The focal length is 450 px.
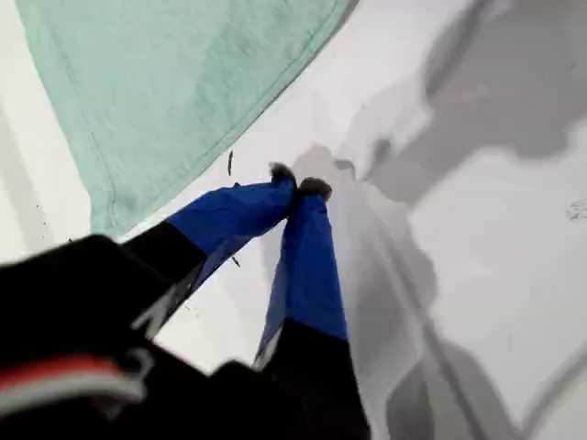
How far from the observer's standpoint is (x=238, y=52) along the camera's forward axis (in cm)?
19.4

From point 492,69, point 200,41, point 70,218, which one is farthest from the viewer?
point 70,218

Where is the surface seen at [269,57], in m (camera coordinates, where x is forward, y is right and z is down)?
(0.186, -0.009, -0.067)

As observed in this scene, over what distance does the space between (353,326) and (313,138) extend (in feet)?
0.257

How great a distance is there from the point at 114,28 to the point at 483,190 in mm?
196

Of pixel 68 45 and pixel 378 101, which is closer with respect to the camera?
pixel 378 101

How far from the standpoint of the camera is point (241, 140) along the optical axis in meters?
0.200

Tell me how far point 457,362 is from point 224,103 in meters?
0.142

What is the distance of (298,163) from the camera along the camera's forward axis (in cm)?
18.6

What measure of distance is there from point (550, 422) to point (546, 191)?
0.249 ft

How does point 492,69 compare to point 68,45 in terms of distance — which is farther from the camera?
point 68,45

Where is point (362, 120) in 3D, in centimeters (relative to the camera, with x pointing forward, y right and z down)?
(16.9, 2.7, -3.8)

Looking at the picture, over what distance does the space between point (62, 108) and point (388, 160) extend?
0.664 feet

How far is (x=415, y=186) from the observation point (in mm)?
162

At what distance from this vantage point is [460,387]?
0.163 m

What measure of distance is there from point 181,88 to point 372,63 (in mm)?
96

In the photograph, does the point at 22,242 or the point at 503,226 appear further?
the point at 22,242

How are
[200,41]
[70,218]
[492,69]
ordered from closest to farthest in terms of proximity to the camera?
1. [492,69]
2. [200,41]
3. [70,218]

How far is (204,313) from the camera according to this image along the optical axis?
0.227 m

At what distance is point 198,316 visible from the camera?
0.230 m

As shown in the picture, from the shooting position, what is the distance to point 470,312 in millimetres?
158

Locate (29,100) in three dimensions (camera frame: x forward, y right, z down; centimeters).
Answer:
(28.5, -16.4, -7.5)

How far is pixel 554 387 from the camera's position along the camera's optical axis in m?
0.147
